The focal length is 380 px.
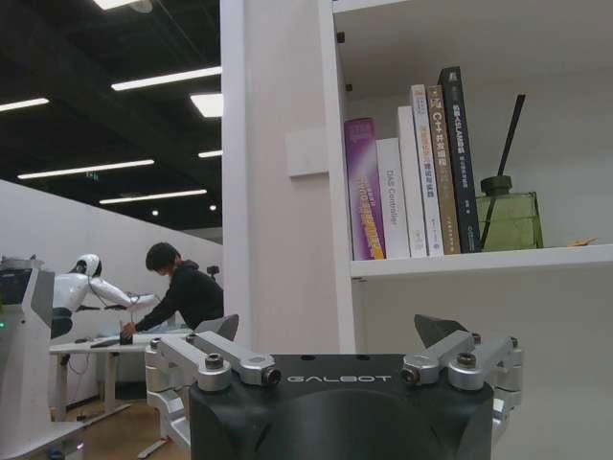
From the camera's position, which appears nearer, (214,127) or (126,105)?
(126,105)

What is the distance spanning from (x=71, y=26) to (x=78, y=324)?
118.90 inches

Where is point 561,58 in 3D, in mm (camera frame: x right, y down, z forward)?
(420, -287, 611)

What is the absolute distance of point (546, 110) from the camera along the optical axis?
2.137ft

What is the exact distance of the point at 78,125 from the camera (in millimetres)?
5501

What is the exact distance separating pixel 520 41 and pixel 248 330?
25.50 inches

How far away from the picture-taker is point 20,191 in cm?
339.9

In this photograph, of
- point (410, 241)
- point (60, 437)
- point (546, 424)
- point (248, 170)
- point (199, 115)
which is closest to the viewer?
point (410, 241)

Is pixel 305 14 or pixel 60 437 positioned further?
pixel 60 437

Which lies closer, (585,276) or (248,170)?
(585,276)

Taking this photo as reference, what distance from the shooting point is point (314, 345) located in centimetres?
67.6

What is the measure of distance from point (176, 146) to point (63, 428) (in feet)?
14.151

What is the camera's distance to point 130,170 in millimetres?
6617

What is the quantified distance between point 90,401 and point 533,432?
4250mm

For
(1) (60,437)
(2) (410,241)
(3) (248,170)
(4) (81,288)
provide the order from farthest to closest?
(4) (81,288) → (1) (60,437) → (3) (248,170) → (2) (410,241)

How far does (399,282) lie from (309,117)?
1.183 ft

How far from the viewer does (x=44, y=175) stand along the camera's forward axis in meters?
6.248

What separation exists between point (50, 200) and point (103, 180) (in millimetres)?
3410

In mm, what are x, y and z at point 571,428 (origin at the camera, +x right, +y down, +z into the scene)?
(411, 302, 575)

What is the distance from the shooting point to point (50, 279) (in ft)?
7.240

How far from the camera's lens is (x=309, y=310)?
68.6 cm

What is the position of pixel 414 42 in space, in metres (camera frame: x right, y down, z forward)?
(0.161, -0.285, 0.556)

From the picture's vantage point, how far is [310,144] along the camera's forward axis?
28.56 inches
